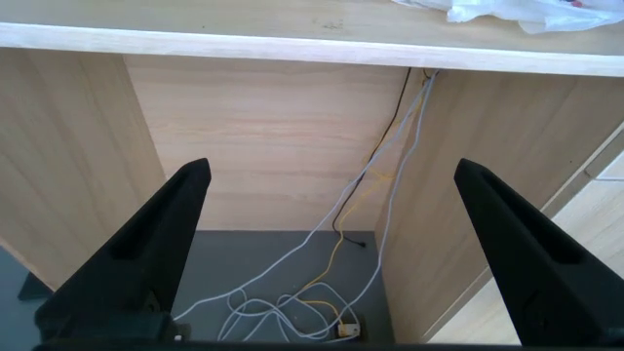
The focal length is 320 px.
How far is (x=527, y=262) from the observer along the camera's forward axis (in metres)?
0.091

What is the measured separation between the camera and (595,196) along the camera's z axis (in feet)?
1.352

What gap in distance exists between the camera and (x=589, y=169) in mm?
402

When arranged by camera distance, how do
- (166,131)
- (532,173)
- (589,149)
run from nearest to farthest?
(589,149), (532,173), (166,131)

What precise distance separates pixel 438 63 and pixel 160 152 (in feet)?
2.946

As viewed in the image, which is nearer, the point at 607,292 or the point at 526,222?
the point at 607,292

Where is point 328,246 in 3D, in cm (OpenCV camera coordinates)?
(5.3, 23.3, 122.5)

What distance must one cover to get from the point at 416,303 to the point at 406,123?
1.595 feet

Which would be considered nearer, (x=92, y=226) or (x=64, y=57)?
(x=64, y=57)

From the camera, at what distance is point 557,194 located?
1.468 feet

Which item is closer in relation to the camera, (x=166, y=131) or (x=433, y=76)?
(x=433, y=76)

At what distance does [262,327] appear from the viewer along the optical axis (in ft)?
3.423

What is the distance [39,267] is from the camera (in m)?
0.538

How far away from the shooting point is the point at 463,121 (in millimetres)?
678

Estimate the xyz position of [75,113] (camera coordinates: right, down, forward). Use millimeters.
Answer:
(-441, -130, 607)

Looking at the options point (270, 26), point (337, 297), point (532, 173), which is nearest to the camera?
point (270, 26)

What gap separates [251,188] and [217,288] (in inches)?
13.87

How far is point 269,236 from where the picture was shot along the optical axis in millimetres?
1238

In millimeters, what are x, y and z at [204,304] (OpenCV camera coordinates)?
(-356, 393, 1072)

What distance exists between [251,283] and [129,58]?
75.8 cm

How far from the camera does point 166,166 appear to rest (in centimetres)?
100.7

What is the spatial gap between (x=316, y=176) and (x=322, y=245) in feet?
0.984

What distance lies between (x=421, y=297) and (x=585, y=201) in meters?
0.522
